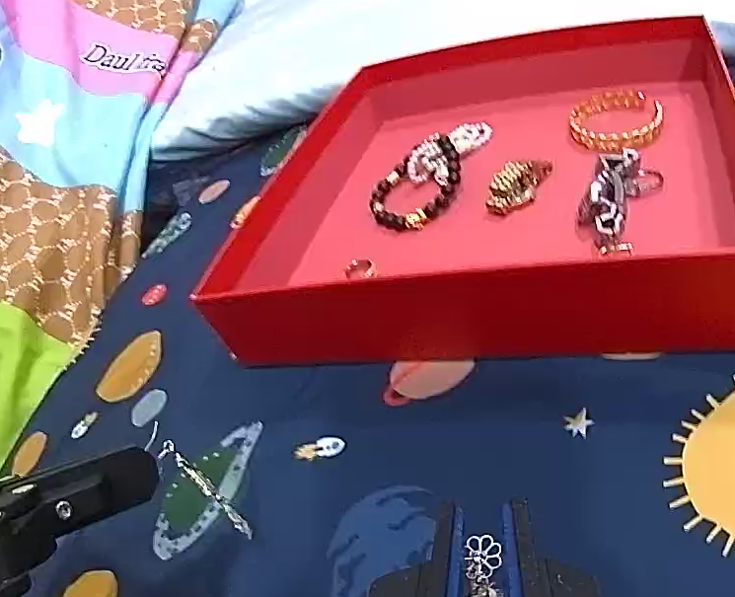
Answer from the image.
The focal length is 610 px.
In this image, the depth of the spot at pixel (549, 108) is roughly 0.37 meters.
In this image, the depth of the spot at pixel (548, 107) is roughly 0.38 meters.
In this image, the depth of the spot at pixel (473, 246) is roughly 0.30 meters.
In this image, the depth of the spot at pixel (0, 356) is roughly 0.43 meters.
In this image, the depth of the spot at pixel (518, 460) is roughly 0.20 meters.
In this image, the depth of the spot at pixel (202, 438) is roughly 0.28 meters.
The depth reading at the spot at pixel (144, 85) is 0.62 meters.
